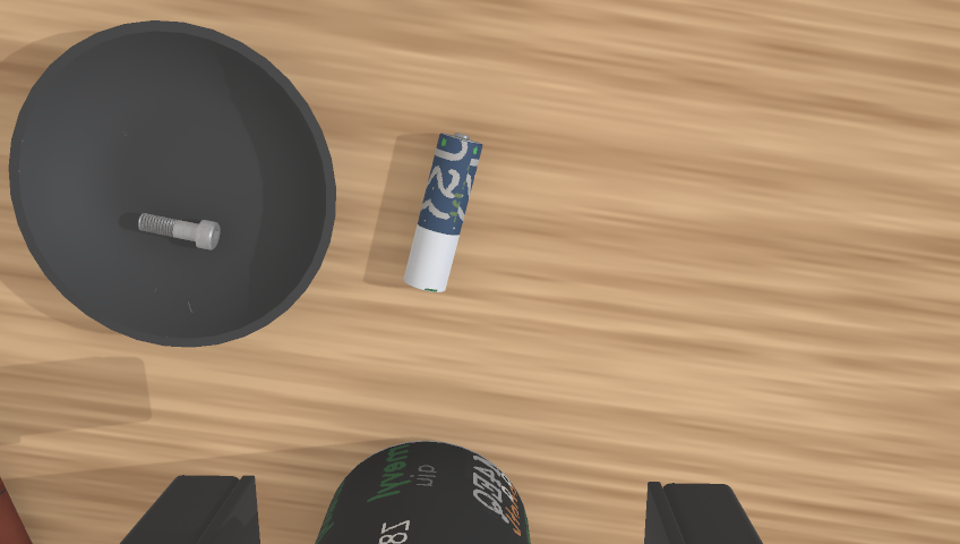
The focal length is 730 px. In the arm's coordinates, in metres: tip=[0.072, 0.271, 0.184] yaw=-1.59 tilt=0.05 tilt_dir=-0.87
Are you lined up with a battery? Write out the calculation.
Battery: at (443, 212)
Spot straight below the gripper: (462, 347)
Offset right in the image: about -0.005 m
Offset up in the image: about 0.050 m
Image right, in the arm's axes = (cos(yaw), sin(yaw)) = (cos(-1.59), sin(-1.59)) = (-0.019, -1.000)
Image up, in the arm's axes = (-sin(yaw), cos(yaw)) = (1.000, -0.019)
Move = offset right * image right + offset up * image up = -0.005 * (-0.019, -1.000) + 0.050 * (1.000, -0.019) = (0.050, 0.004) m
Target = tip + move = (0.072, 0.271) + (0.050, 0.004) = (0.122, 0.275) m
Length of the move = sqrt(0.050^2 + 0.004^2) = 0.050 m
Lined up (within 0.02 m)? 0.050 >= 0.02, so no
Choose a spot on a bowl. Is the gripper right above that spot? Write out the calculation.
Bowl: at (178, 160)
Spot straight below the gripper: (462, 347)
Offset right in the image: about -0.091 m
Offset up in the image: about 0.065 m
Image right, in the arm's axes = (cos(yaw), sin(yaw)) = (cos(-1.59), sin(-1.59)) = (-0.019, -1.000)
Image up, in the arm's axes = (-sin(yaw), cos(yaw)) = (1.000, -0.019)
Move = offset right * image right + offset up * image up = -0.091 * (-0.019, -1.000) + 0.065 * (1.000, -0.019) = (0.067, 0.090) m
Target = tip + move = (0.072, 0.271) + (0.067, 0.090) = (0.139, 0.361) m
Length of the move = sqrt(0.067^2 + 0.090^2) = 0.112 m
Lined up (within 0.02 m)? 0.112 >= 0.02, so no
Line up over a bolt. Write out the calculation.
Bolt: at (182, 229)
Spot straight below the gripper: (462, 347)
Offset right in the image: about -0.089 m
Offset up in the image: about 0.044 m
Image right, in the arm's axes = (cos(yaw), sin(yaw)) = (cos(-1.59), sin(-1.59)) = (-0.019, -1.000)
Image up, in the arm's axes = (-sin(yaw), cos(yaw)) = (1.000, -0.019)
Move = offset right * image right + offset up * image up = -0.089 * (-0.019, -1.000) + 0.044 * (1.000, -0.019) = (0.046, 0.088) m
Target = tip + move = (0.072, 0.271) + (0.046, 0.088) = (0.118, 0.359) m
Length of the move = sqrt(0.046^2 + 0.088^2) = 0.099 m
Lined up before the move (within 0.02 m)? 0.099 >= 0.02, so no
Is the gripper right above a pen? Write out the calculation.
Pen: at (10, 520)
Spot straight below the gripper: (462, 347)
Offset right in the image: about -0.162 m
Offset up in the image: about -0.062 m
Image right, in the arm's axes = (cos(yaw), sin(yaw)) = (cos(-1.59), sin(-1.59)) = (-0.019, -1.000)
Image up, in the arm's axes = (-sin(yaw), cos(yaw)) = (1.000, -0.019)
Move = offset right * image right + offset up * image up = -0.162 * (-0.019, -1.000) + (-0.062) * (1.000, -0.019) = (-0.059, 0.163) m
Target = tip + move = (0.072, 0.271) + (-0.059, 0.163) = (0.013, 0.434) m
Length of the move = sqrt((-0.059)^2 + 0.163^2) = 0.173 m
Lined up (within 0.02 m)? 0.173 >= 0.02, so no
